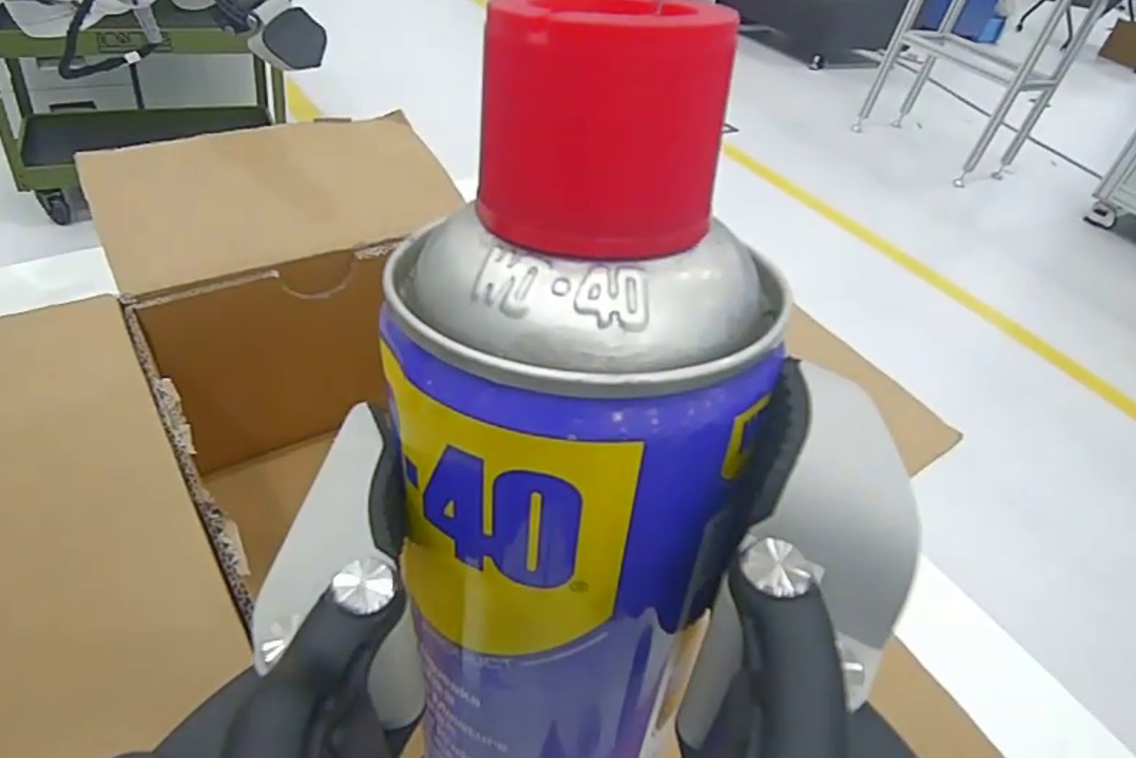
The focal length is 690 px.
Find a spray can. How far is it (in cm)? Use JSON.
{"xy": [585, 347], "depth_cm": 8.3}
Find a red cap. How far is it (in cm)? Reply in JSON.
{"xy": [603, 95], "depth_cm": 7.7}
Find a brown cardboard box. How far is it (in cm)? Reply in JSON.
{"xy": [50, 605], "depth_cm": 24.5}
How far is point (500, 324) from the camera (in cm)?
8.5
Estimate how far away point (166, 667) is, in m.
0.238
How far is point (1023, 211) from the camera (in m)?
2.651
